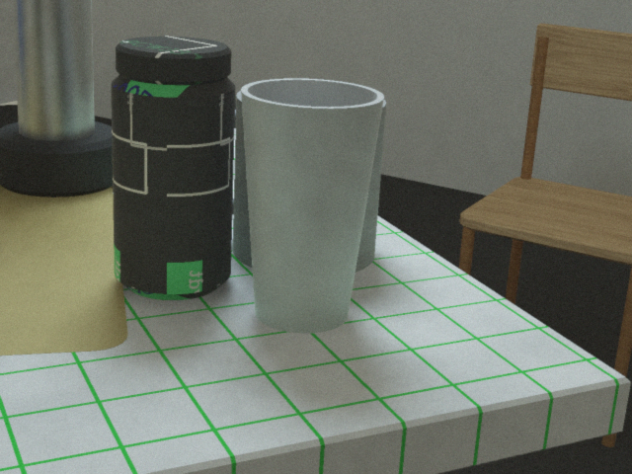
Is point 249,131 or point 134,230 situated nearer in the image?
point 249,131

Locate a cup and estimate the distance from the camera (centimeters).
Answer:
(307,196), 46.1 centimeters

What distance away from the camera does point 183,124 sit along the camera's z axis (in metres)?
0.483

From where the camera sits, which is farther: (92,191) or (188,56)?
(92,191)

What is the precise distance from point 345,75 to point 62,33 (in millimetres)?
3578

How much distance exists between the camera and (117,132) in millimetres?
497

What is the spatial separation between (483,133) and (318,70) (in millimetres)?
771

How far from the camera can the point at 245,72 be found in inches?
174.06

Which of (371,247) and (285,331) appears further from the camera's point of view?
(371,247)

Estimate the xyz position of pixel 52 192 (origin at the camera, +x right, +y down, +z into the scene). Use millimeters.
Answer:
(-174, -30, 665)

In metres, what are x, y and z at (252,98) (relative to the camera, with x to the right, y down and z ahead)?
(-0.029, -0.063, 0.456)

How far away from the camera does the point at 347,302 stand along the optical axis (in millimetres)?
500

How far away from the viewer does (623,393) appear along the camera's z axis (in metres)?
0.465

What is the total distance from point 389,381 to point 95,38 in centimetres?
459.9

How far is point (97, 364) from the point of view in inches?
17.68

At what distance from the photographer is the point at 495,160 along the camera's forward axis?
3.943 meters

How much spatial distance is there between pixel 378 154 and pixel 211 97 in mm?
116

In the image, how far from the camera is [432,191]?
4.020 metres
